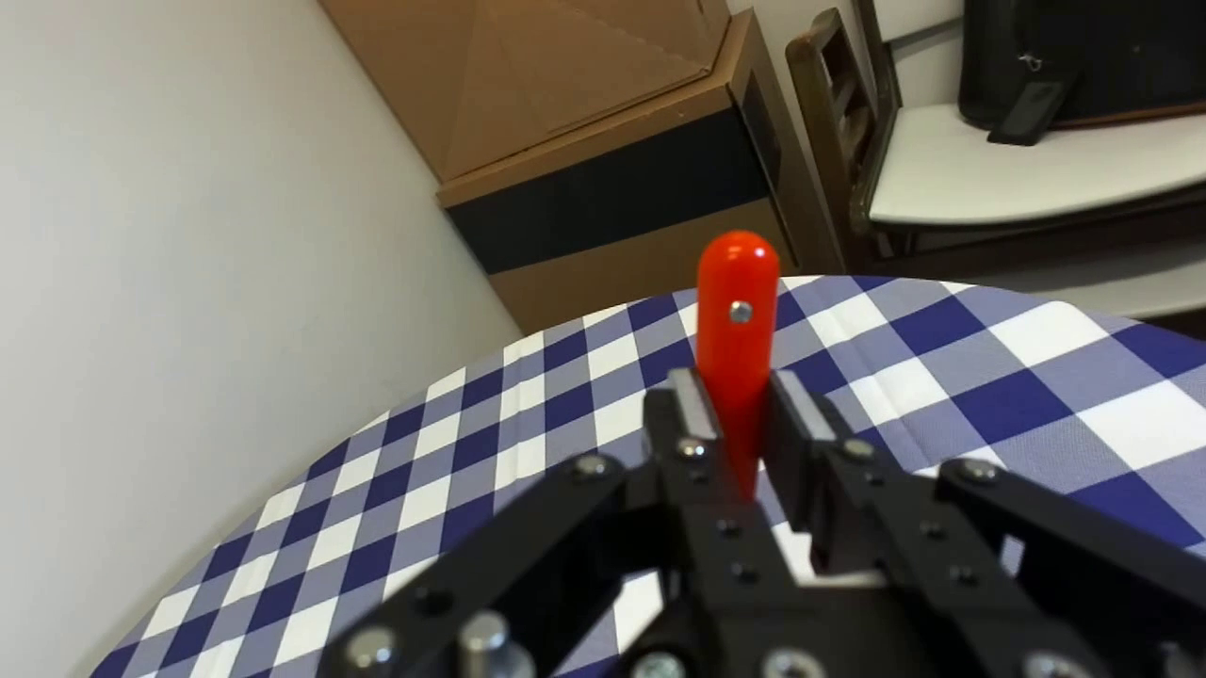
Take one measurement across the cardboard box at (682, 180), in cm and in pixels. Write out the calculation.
True size ≈ 62.4 cm
Opposite edges: (475, 254), (796, 140)
Size in the image = √((796 − 475)² + (254 − 140)²) = 341 px
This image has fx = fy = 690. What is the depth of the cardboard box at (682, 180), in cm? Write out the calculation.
Depth = focal length × true size / size in the image = 690 × 62.4 / 341 = 126.3 cm
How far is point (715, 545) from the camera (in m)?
0.09
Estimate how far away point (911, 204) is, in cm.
88.1
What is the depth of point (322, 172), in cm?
104.4
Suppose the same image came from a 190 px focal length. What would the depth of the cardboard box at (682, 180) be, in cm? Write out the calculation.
Depth = focal length × true size / size in the image = 190 × 62.4 / 341 = 34.8 cm
